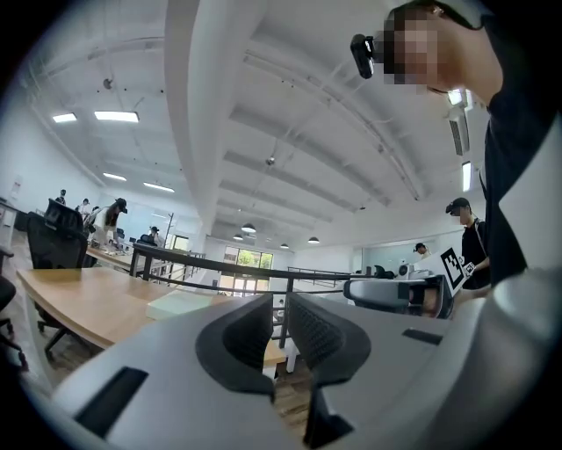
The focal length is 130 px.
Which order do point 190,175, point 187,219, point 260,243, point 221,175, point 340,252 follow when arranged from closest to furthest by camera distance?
1. point 190,175
2. point 221,175
3. point 187,219
4. point 340,252
5. point 260,243

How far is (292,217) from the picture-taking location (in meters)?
7.03

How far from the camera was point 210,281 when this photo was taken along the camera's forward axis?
720.8 centimetres

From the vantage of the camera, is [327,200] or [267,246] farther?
[267,246]

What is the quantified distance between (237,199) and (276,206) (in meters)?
1.78

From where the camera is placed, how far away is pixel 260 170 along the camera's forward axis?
3881 mm

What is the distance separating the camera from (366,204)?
498.6 cm

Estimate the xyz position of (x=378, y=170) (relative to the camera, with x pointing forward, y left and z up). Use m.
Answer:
(3.007, -2.698, 1.555)

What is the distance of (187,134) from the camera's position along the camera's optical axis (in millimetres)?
1084

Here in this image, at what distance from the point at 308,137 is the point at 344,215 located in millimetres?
4600

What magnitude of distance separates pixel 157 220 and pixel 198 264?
5733 millimetres

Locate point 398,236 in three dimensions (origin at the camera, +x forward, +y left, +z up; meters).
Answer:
(3.914, -4.334, -0.383)

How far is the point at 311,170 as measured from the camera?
3.74m

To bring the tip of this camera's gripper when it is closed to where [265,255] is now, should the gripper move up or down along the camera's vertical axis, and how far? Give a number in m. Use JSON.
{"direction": "down", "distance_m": 1.495}

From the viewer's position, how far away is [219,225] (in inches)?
275.23

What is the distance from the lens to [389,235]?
166.07 inches

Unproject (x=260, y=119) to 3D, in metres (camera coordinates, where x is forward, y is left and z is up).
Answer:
(2.299, 0.407, 2.232)

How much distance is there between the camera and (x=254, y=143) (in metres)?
3.06

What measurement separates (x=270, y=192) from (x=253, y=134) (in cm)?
258.0

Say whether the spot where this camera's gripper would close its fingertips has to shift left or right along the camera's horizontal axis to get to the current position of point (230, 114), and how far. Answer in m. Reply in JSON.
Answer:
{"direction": "left", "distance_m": 1.002}

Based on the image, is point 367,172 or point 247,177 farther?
point 247,177

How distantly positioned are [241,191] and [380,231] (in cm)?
576.9

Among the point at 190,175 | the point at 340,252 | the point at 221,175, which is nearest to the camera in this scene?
the point at 190,175

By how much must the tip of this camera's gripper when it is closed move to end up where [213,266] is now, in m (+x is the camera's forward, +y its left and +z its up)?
(1.015, 0.619, -0.320)

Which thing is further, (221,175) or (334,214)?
(334,214)

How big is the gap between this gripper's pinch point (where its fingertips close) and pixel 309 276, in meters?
1.58

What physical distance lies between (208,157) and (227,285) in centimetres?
747.9
